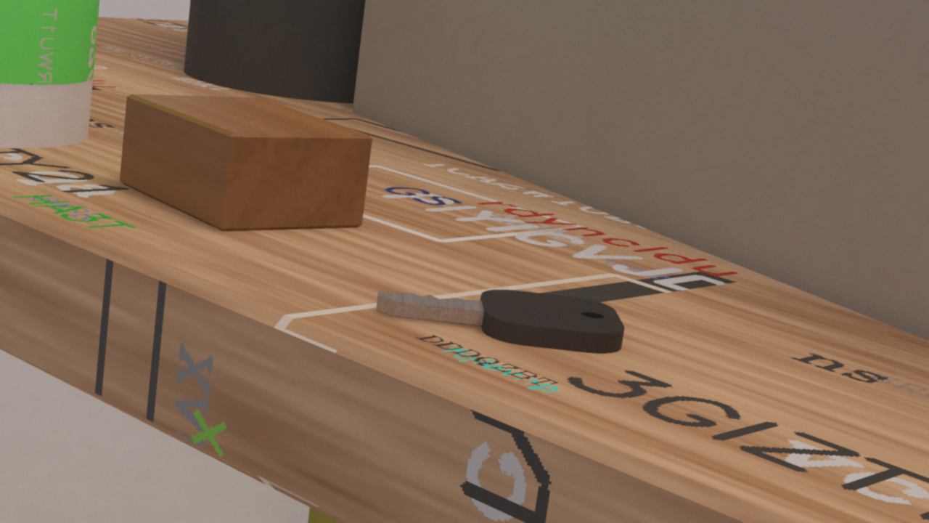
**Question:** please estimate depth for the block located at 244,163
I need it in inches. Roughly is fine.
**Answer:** Depth: 13 inches.

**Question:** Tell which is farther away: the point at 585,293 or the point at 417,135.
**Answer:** The point at 417,135 is the more distant one.

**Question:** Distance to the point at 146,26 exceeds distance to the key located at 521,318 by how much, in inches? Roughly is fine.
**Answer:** The point at 146,26 is farther by 16 inches.

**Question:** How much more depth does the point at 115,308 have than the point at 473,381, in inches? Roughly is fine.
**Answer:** Close to 2 inches.

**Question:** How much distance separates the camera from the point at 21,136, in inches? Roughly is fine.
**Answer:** Somewhere near 15 inches.

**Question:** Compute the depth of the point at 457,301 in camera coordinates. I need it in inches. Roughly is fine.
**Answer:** 11 inches from the camera.

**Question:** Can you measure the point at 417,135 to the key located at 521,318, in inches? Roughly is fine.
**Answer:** Around 8 inches, point to point.

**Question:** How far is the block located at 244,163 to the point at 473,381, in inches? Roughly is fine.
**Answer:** It comes to 4 inches.

